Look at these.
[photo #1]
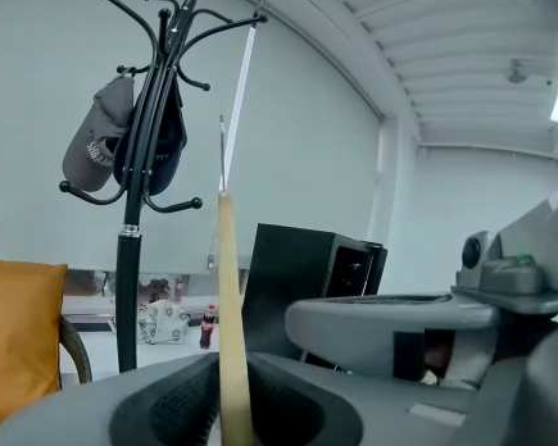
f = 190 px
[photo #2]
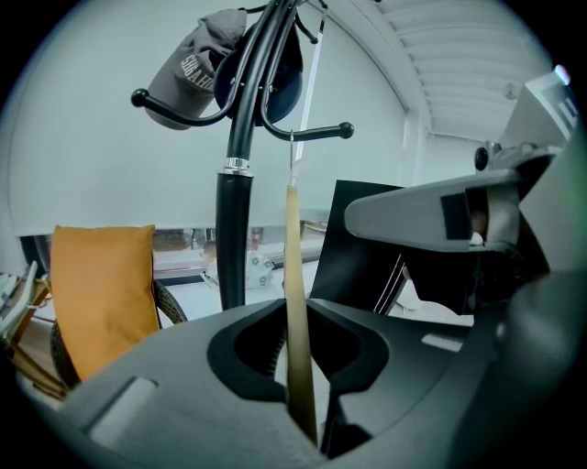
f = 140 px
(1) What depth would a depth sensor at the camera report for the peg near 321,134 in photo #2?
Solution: 149 mm
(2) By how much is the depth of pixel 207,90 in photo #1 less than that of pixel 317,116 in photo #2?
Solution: 217 mm
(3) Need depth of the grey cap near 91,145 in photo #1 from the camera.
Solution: 272 mm
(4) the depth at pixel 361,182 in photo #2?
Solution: 526 mm
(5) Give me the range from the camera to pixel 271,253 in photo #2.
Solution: 1113 mm
